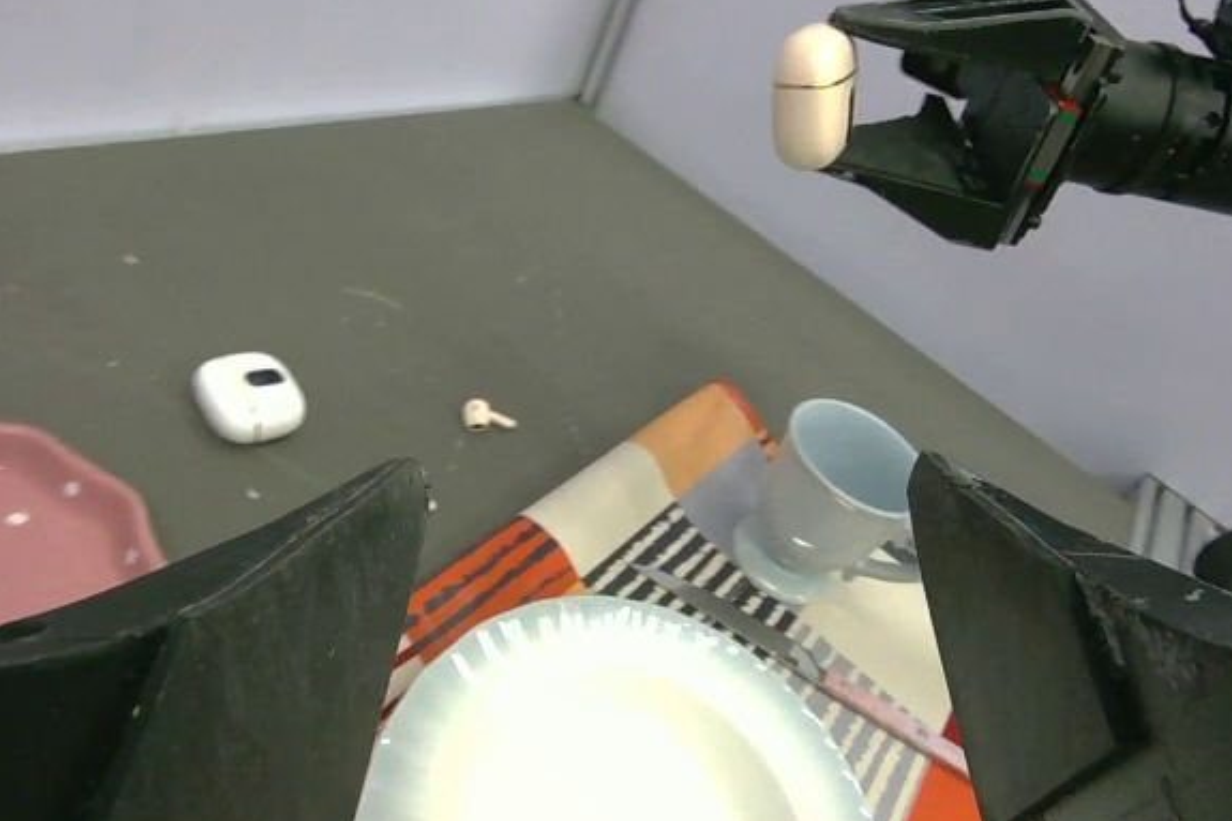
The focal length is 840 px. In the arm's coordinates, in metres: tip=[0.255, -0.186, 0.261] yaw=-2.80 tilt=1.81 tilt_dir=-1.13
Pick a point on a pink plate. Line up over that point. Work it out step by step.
Pink plate: at (54, 530)
Where the gripper would land: below the image
Offset right in the image ≈ -0.183 m
Offset up in the image ≈ 0.124 m
Image right, in the arm's axes = (cos(yaw), sin(yaw)) = (cos(-2.80), sin(-2.80)) = (-0.942, -0.335)
Image up, in the arm's axes = (-sin(yaw), cos(yaw)) = (0.335, -0.942)
Move = offset right × image right + offset up × image up = -0.183 × (-0.942, -0.335) + 0.124 × (0.335, -0.942) = (0.214, -0.056) m
Target = tip + move = (0.255, -0.186) + (0.214, -0.056) = (0.469, -0.242) m
Length of the move = √(0.214² + (-0.056)²) = 0.221 m
Lined up to begin with (within 0.02 m)? 0.221 ≥ 0.02, so no
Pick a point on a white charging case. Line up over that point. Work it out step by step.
White charging case: at (249, 399)
Where the gripper would land: below the image
Offset right in the image ≈ -0.142 m
Offset up in the image ≈ 0.215 m
Image right, in the arm's axes = (cos(yaw), sin(yaw)) = (cos(-2.80), sin(-2.80)) = (-0.942, -0.335)
Image up, in the arm's axes = (-sin(yaw), cos(yaw)) = (0.335, -0.942)
Move = offset right × image right + offset up × image up = -0.142 × (-0.942, -0.335) + 0.215 × (0.335, -0.942) = (0.206, -0.155) m
Target = tip + move = (0.255, -0.186) + (0.206, -0.155) = (0.461, -0.341) m
Length of the move = √(0.206² + (-0.155)²) = 0.258 m
Lined up to begin with (within 0.02 m)? 0.258 ≥ 0.02, so no
